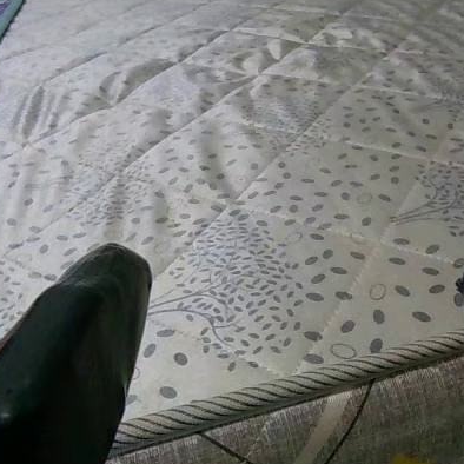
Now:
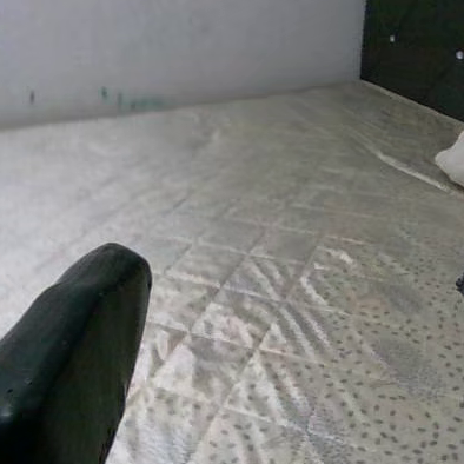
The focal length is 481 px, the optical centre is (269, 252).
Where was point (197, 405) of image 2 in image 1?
[322, 81]
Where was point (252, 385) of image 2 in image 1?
[389, 71]
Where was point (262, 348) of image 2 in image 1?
[397, 48]
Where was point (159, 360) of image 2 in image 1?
[272, 55]
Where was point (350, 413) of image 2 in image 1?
out of view
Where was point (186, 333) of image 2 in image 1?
[303, 39]
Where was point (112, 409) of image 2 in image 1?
on the gripper
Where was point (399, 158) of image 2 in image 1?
out of view
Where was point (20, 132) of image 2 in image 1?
out of view
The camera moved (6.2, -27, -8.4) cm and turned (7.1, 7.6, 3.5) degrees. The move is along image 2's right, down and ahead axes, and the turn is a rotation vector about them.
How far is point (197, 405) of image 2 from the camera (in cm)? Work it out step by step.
Same point in image 1: (322, 81)
Lens distortion: small
With the camera's turn undone = (322, 81) rotated by (-7.1, -7.6, -3.5) degrees = (249, 145)
Disparity in y = 145 - 405 = -260 px
Pixels from centre = 145 - 252 = -107 px
Depth = (focal length * move down - pixels from centre * move ahead) / disparity = (481 * (-27) - (-107) * (-8.4)) / (-260) = (-12987 - 898.8) / (-260) = -13885.8 / (-260) = 53.4 cm
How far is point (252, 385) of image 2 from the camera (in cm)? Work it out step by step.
Same point in image 1: (389, 71)
Lens distortion: small
With the camera's turn undone = (389, 71) rotated by (-7.1, -7.6, -3.5) degrees = (311, 135)
Disparity in y = 135 - 385 = -250 px
Pixels from centre = 135 - 252 = -117 px
Depth = (focal length * move down - pixels from centre * move ahead) / disparity = (481 * (-27) - (-117) * (-8.4)) / (-250) = (-12987 - 982.8) / (-250) = -13969.8 / (-250) = 55.9 cm
